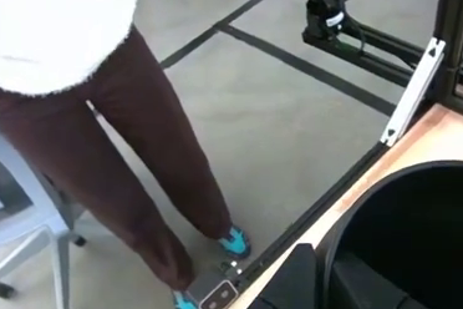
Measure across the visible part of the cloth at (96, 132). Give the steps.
Real size ~ 32.6 cm
Edges: (49, 178), (162, 71)
Apparent size = sqrt((162 - 49)**2 + (178 - 71)**2) = 156 px
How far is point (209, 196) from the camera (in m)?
1.24
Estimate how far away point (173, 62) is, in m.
2.24
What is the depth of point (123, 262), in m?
1.47
